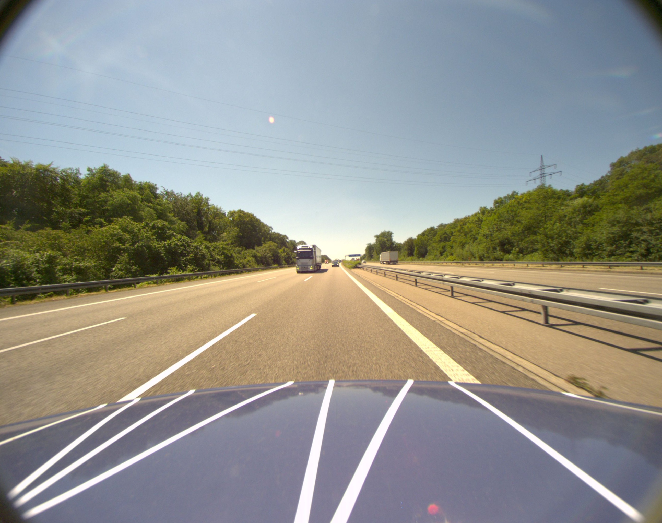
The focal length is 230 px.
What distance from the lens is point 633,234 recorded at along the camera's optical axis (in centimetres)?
1988

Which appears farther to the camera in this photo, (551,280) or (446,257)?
(446,257)

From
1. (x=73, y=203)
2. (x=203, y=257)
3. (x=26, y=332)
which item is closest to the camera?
(x=26, y=332)

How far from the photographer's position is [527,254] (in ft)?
111

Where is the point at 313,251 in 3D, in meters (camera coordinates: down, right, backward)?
(-1.65, -2.51, -31.70)

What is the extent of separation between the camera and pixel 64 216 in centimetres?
3455

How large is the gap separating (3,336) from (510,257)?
4324cm

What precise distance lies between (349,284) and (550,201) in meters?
37.3

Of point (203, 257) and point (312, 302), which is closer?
point (312, 302)

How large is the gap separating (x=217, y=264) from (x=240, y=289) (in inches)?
834

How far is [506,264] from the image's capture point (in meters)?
32.5

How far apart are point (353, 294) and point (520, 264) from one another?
2750 centimetres

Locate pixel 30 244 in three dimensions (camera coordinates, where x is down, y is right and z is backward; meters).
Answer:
(-1.23, -19.20, -14.77)

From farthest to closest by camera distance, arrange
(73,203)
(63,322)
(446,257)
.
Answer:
1. (446,257)
2. (73,203)
3. (63,322)

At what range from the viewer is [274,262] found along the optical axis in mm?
67431

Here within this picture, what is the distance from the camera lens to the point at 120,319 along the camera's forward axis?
729cm

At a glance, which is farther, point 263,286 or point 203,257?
point 203,257

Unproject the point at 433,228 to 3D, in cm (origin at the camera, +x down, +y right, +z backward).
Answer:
(-1164, 3334, -7647)

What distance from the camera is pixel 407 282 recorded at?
15430 mm

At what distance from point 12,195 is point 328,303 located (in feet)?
162

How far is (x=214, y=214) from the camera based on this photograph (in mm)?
69023

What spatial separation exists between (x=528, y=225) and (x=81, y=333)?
158 feet

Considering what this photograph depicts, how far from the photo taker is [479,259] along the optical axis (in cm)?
3965
